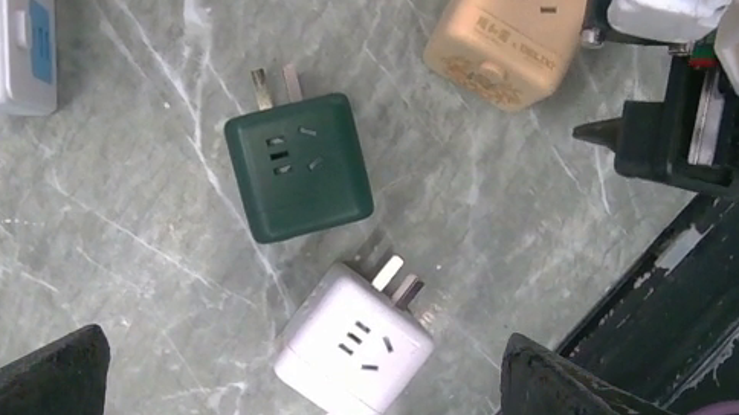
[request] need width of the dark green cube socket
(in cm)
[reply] 5.6 centimetres
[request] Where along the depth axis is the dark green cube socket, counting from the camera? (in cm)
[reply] 28.7 centimetres
